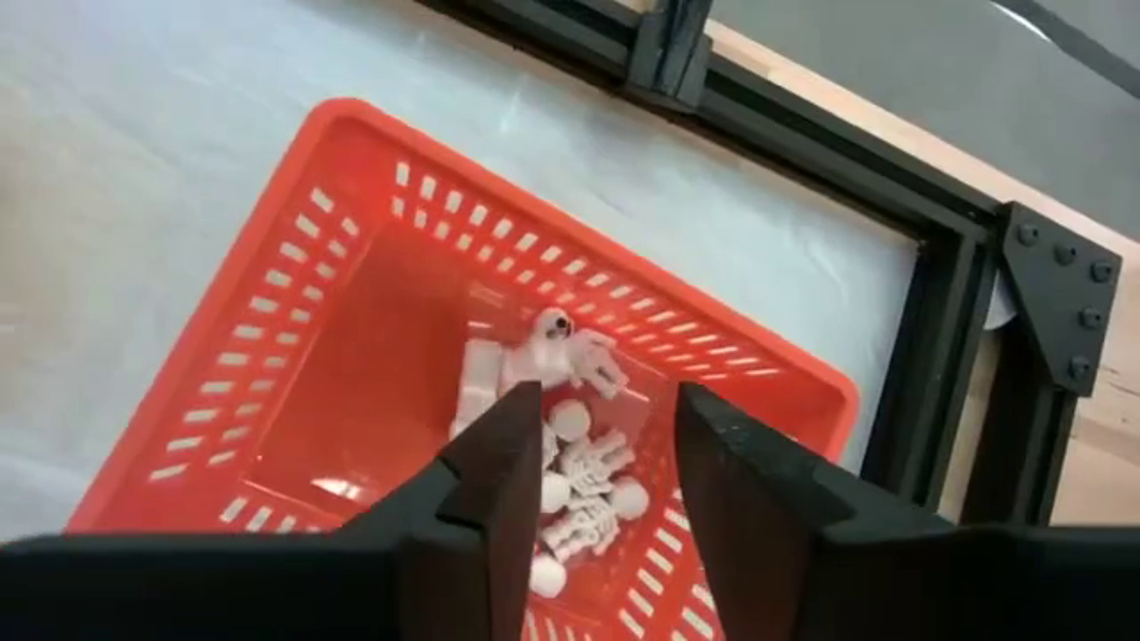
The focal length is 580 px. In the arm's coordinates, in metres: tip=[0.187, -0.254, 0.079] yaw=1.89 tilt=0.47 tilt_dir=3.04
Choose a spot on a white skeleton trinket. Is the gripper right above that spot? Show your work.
White skeleton trinket: pixel (567, 349)
Where the gripper would land: (555, 395)
Gap right in the picture ≈ 0.004 m
Gap up in the picture ≈ 0.015 m
Picture right, in the arm's axes = (cos(yaw), sin(yaw)) = (cos(1.89), sin(1.89)) = (-0.314, 0.949)
Picture up, in the arm's axes = (-sin(yaw), cos(yaw)) = (-0.949, -0.314)
Move = gap right × picture right + gap up × picture up = 0.004 × (-0.314, 0.949) + 0.015 × (-0.949, -0.314) = (-0.015, -0.001) m
Goal = tip + move = (0.187, -0.254) + (-0.015, -0.001) = (0.172, -0.255) m
Length of the move = √((-0.015)² + (-0.001)²) = 0.015 m
Lined up (within 0.02 m)? 0.015 < 0.02, so yes
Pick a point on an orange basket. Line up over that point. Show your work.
Orange basket: pixel (357, 339)
Where the gripper would land: (555, 395)
Gap right in the picture ≈ -0.059 m
Gap up in the picture ≈ 0.017 m
Picture right, in the arm's axes = (cos(yaw), sin(yaw)) = (cos(1.89), sin(1.89)) = (-0.314, 0.949)
Picture up, in the arm's axes = (-sin(yaw), cos(yaw)) = (-0.949, -0.314)
Move = gap right × picture right + gap up × picture up = -0.059 × (-0.314, 0.949) + 0.017 × (-0.949, -0.314) = (0.002, -0.061) m
Goal = tip + move = (0.187, -0.254) + (0.002, -0.061) = (0.189, -0.315) m
Length of the move = √(0.002² + (-0.061)²) = 0.061 m
Lined up before moving (within 0.02 m)? 0.061 ≥ 0.02, so no
